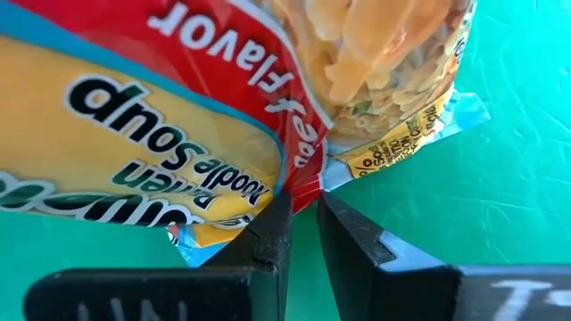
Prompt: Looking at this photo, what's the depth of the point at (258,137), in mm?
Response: 79 millimeters

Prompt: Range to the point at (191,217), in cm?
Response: 9.3 centimeters

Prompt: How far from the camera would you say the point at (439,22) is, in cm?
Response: 6.6 centimeters

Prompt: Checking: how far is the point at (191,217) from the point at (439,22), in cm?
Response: 8.7 centimeters

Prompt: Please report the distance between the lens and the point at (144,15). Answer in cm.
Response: 4.7 centimeters

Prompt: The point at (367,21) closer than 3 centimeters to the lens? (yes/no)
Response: no

